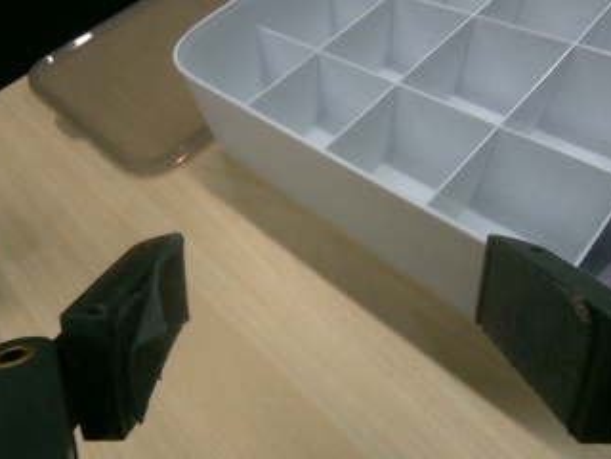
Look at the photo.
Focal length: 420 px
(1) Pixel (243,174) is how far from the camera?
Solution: 29.0 centimeters
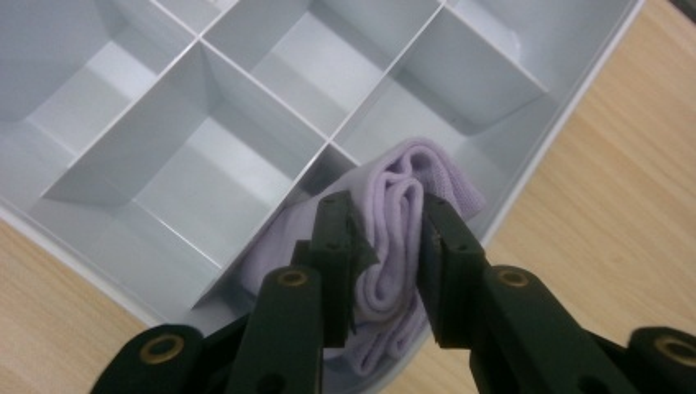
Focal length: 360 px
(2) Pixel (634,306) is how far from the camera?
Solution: 21.4 centimeters
